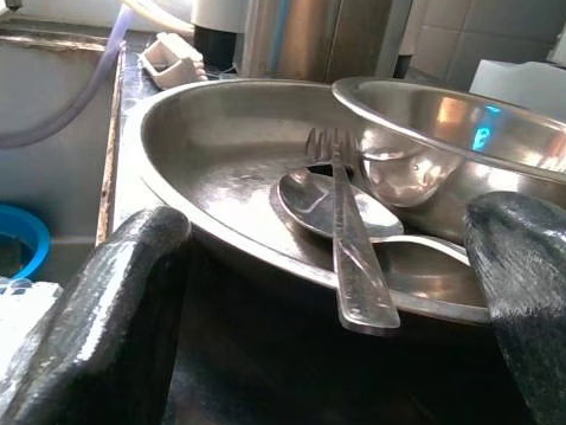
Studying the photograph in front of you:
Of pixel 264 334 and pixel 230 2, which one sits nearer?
pixel 264 334

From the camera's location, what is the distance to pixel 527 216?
84mm

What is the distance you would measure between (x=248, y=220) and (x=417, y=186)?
2.36 inches

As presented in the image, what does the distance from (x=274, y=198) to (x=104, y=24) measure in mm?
381

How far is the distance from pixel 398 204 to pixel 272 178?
57 millimetres

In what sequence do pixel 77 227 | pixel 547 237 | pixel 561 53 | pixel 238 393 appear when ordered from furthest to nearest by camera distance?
pixel 77 227, pixel 561 53, pixel 238 393, pixel 547 237

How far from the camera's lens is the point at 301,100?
24.1 centimetres

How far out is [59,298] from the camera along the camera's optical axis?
64 millimetres

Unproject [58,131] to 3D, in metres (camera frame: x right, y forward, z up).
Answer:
(-0.222, 0.456, 0.079)

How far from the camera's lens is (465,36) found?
1.862ft

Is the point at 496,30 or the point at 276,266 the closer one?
the point at 276,266

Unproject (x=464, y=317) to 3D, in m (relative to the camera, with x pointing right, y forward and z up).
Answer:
(0.034, 0.090, -0.020)

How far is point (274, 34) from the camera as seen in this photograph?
0.291 m

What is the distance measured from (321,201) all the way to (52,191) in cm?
39.9

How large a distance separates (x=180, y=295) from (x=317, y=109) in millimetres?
174

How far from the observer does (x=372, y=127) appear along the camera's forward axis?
0.564 ft

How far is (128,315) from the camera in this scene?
6.1 centimetres

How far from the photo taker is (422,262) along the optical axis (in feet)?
0.473

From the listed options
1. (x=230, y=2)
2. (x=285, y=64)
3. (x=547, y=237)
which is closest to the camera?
(x=547, y=237)

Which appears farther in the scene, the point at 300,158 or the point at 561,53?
the point at 561,53

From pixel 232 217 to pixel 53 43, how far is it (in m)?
0.351

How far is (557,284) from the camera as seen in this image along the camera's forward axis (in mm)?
71

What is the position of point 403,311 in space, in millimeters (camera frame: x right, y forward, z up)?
(23, 92, -19)
